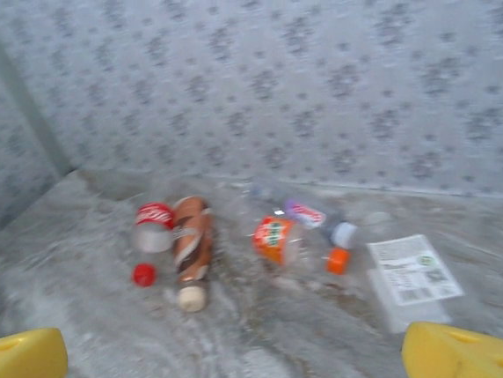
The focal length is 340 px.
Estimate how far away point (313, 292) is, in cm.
41.3
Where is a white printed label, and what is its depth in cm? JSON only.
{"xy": [410, 270], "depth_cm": 34.9}
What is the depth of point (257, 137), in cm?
58.4
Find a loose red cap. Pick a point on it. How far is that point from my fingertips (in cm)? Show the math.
Where the fingertips would meet: pixel (234, 342), depth ≈ 9.3 cm
Loose red cap: pixel (144, 276), depth ≈ 43.9 cm
Ahead = object depth - fingertip depth = 43.9 - 9.3 = 34.6 cm
Right of the fingertips ≈ -11.1 cm
Down from the fingertips ≈ 4.7 cm
Distance = sqrt(ahead^2 + right^2 + down^2) = sqrt(34.6^2 + (-11.1)^2 + 4.7^2) = 36.6 cm
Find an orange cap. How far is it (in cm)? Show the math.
Pixel: (338, 260)
Opposite edges: (333, 273), (341, 248)
Apparent span = sqrt((341 - 333)^2 + (273 - 248)^2) = 26 px
Actual span ≈ 3.1 cm
Depth = focal length * actual span / apparent span = 340 * 3.1 / 26 = 40.5 cm
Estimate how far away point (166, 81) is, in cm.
58.3
